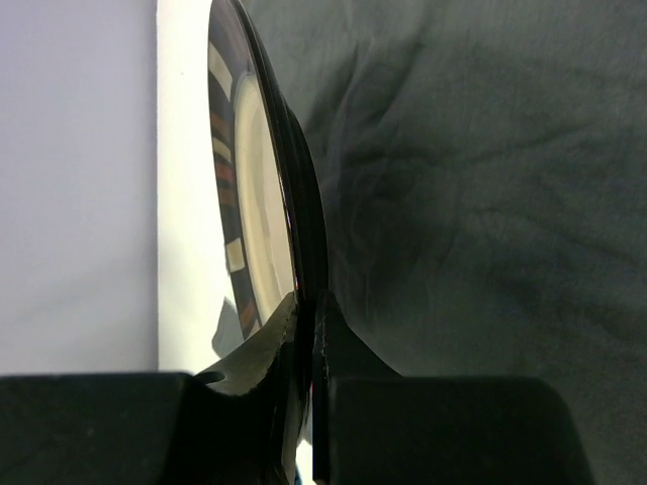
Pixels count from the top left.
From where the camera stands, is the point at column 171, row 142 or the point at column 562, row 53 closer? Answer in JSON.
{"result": "point at column 562, row 53"}

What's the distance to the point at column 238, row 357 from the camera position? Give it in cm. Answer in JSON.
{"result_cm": 8.5}

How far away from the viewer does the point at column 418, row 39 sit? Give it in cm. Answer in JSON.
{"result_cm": 23.2}

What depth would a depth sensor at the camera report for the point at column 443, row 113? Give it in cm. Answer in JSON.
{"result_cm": 22.0}

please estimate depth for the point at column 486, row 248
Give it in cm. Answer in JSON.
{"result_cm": 20.3}

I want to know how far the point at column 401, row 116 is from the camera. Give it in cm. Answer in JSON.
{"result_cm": 24.3}

